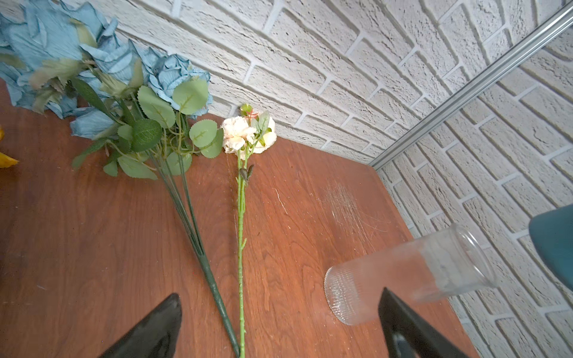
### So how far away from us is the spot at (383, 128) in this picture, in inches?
Around 25.7 in.

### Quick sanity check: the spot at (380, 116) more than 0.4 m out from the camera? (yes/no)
Yes.

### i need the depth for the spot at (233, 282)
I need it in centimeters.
Around 26.0 cm.

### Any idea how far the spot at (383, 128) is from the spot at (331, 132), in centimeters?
Around 19.5 cm.

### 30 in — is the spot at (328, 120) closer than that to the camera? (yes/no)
Yes.

